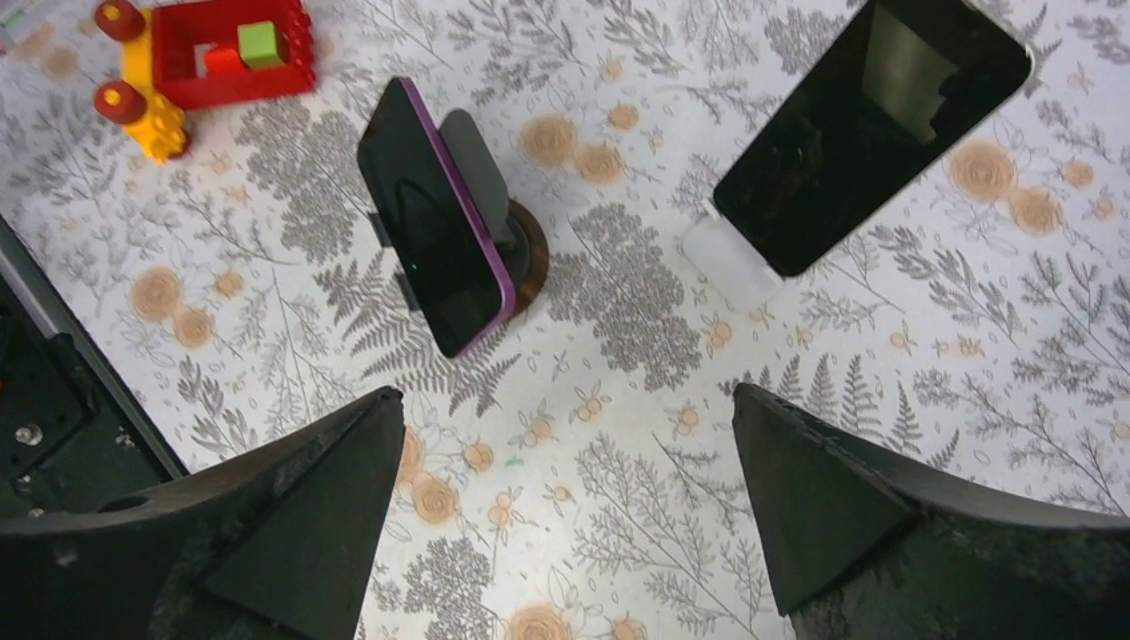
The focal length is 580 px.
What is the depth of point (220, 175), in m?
0.425
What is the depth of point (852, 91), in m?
0.258
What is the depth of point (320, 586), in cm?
10.0
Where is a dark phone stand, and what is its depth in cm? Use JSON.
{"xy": [484, 183], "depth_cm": 28.0}
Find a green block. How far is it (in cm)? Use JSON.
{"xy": [260, 43], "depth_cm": 40.7}
